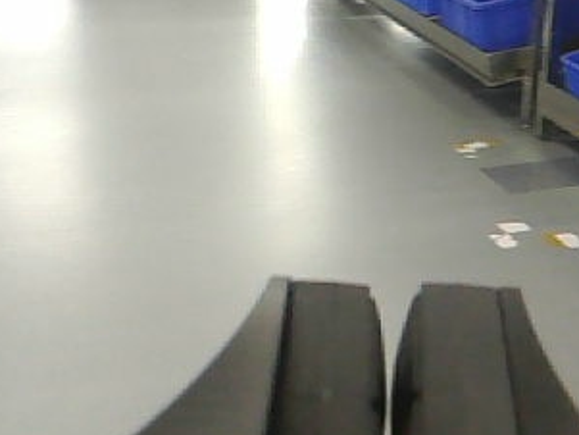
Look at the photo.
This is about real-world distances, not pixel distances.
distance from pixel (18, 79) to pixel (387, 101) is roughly 1.22 m
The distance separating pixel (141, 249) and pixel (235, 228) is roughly 0.22 m.
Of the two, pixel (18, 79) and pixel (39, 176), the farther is pixel (18, 79).
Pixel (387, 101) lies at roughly 2.99 m from the camera.
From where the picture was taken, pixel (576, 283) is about 1.93 m away.
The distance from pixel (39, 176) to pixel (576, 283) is 1.34 m.
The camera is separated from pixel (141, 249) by 2.09 m.
